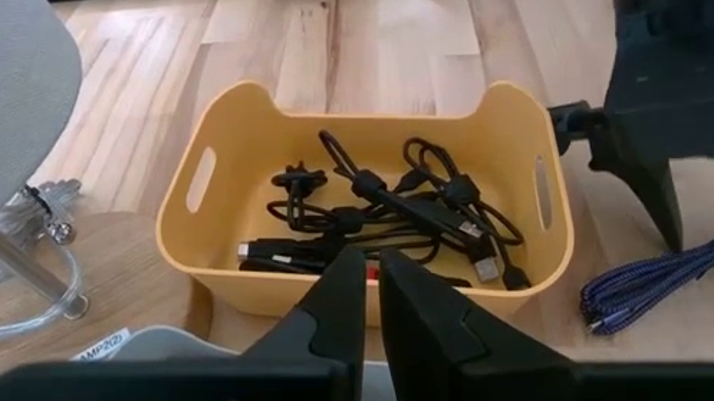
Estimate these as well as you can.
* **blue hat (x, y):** Not visible.
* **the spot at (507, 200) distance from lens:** 30.7 cm.
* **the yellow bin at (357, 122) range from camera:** 31.7 cm.
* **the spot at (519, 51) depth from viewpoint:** 43.0 cm.
